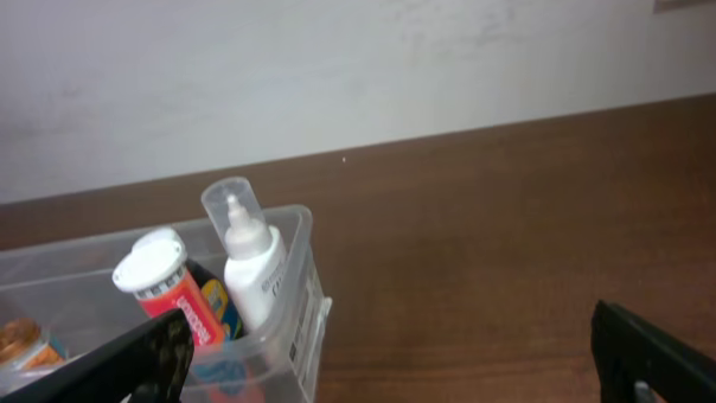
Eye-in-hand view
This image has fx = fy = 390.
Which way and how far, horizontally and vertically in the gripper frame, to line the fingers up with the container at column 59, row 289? left 28.6 cm / down 15.5 cm
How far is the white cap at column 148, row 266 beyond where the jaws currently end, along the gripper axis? approx. 8.9 cm
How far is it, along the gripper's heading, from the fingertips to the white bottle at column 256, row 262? approx. 12.8 cm
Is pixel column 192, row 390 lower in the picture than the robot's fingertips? yes
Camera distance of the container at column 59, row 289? approx. 34.3 cm
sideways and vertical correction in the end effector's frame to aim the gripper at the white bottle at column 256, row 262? left 7.6 cm / down 7.2 cm
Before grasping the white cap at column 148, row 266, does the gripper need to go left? yes
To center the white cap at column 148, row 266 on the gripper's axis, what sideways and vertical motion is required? left 11.7 cm / down 4.6 cm
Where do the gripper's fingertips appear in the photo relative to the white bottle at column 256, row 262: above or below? below
